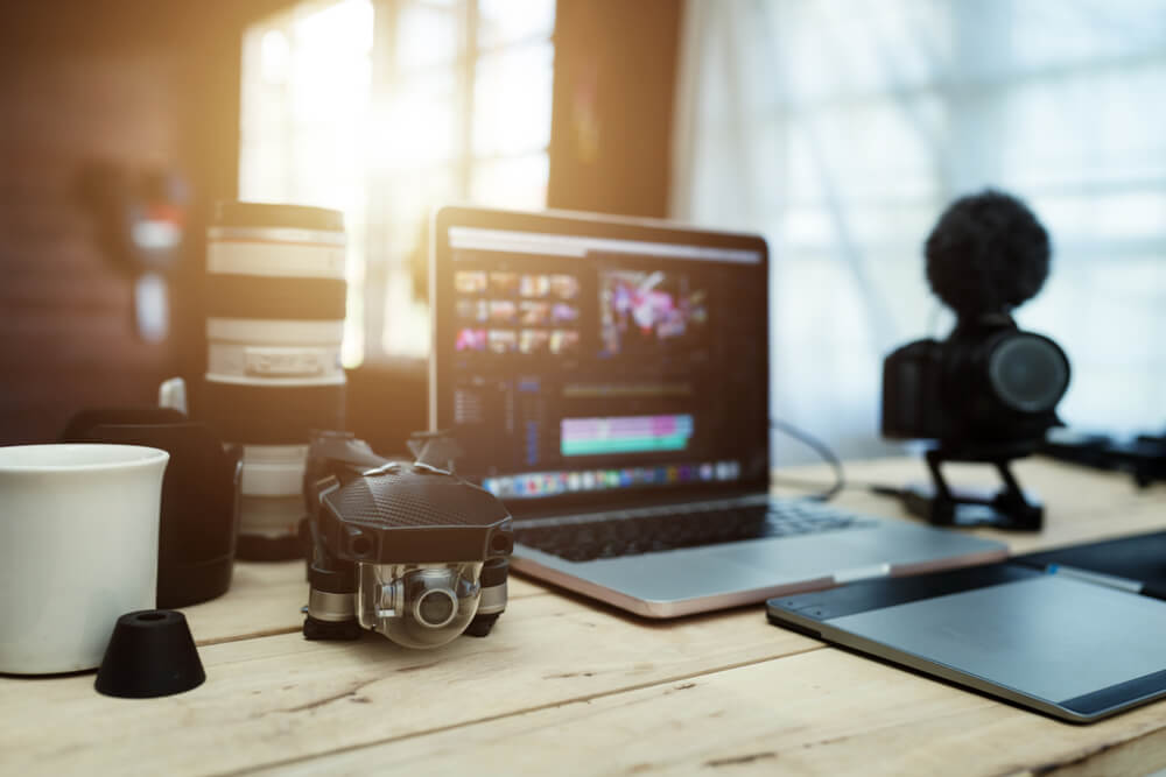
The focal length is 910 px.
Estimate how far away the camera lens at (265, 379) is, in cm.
67.9
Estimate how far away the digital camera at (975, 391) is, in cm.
91.3
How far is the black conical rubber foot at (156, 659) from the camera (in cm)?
43.9
